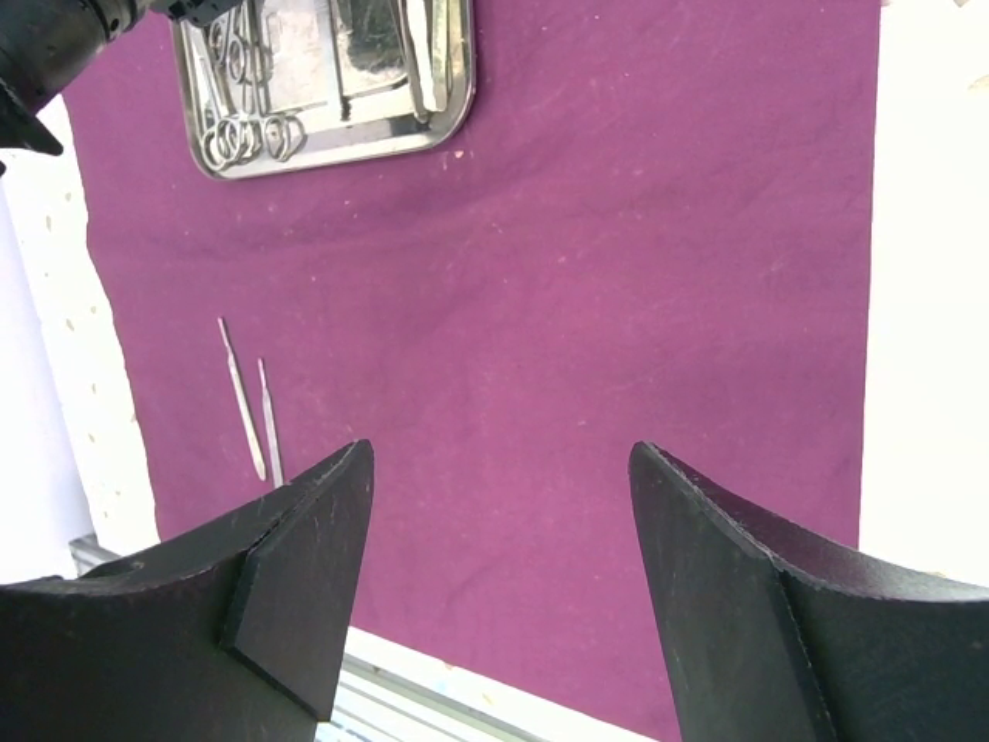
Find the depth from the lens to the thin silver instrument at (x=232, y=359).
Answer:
477 mm.
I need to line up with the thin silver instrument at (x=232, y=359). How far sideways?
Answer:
Left by 215 mm.
